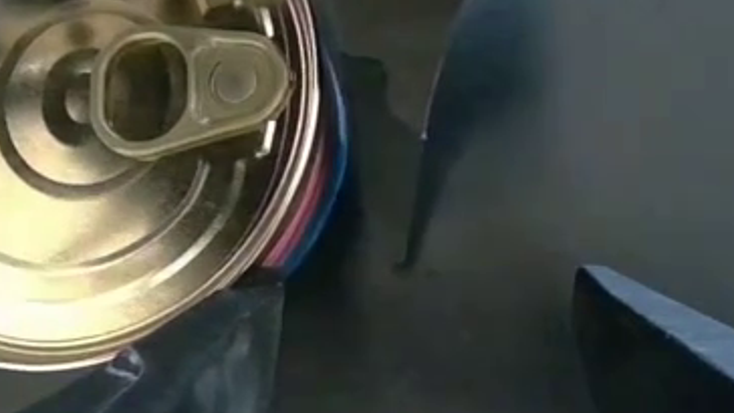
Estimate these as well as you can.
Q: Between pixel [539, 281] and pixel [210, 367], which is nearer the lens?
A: Pixel [210, 367]
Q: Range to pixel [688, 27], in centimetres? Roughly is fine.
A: Approximately 13 cm
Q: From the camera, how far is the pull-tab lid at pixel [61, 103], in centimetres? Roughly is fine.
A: Approximately 12 cm
